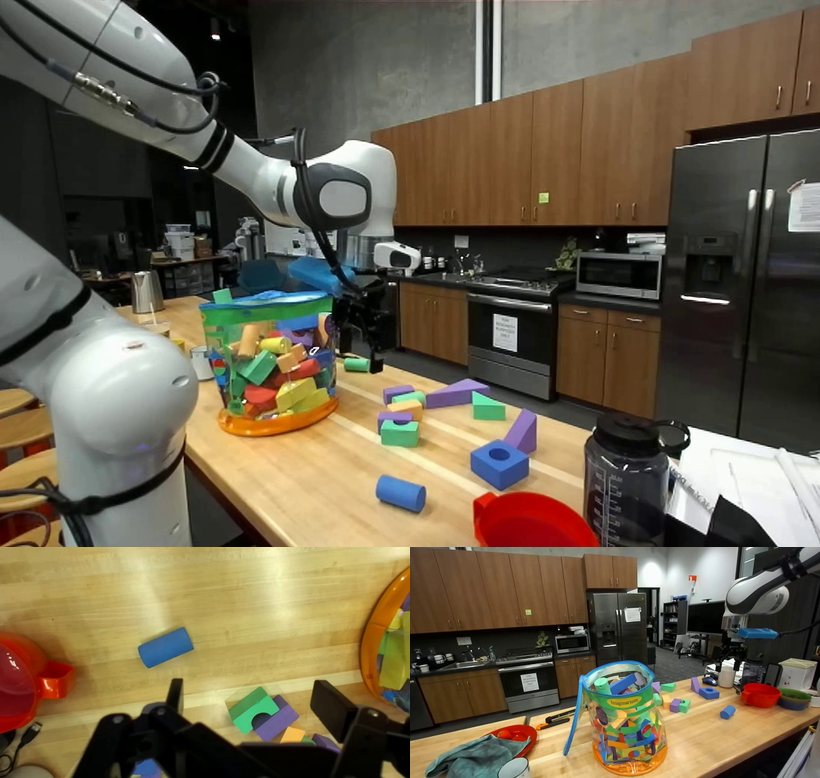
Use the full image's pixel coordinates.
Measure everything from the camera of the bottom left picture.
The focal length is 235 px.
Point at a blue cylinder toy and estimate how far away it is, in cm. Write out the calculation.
Pixel: (165, 647)
Endpoints: (140, 658), (190, 637)
Apparent size = √((190 − 140)² + (658 − 637)²) = 54 px
Real size ≈ 7.8 cm
Distance from the camera = focal length × real size / apparent size = 235 × 7.8 / 54 = 33.9 cm
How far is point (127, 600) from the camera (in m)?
0.35
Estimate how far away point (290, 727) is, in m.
0.41
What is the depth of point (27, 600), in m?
0.34
